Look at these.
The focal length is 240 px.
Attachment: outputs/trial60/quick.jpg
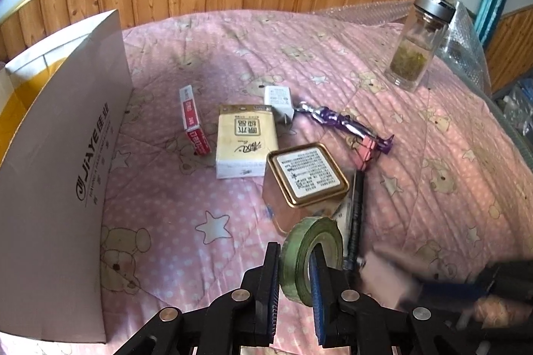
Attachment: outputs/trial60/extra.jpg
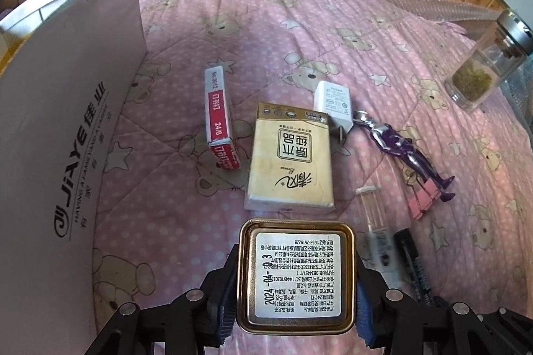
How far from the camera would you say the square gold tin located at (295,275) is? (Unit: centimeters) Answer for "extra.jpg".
8.4

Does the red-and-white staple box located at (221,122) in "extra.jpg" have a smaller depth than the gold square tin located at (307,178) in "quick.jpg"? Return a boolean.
true

